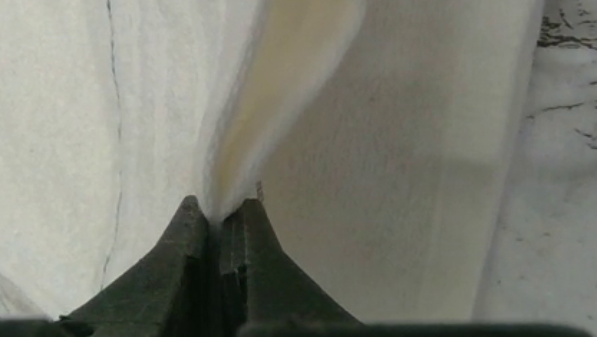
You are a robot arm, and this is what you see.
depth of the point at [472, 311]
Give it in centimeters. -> 19.7
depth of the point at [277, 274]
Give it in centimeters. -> 9.6
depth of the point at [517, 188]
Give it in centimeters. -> 18.2
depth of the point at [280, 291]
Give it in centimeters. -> 8.9
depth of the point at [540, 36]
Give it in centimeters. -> 16.7
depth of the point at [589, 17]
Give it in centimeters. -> 16.1
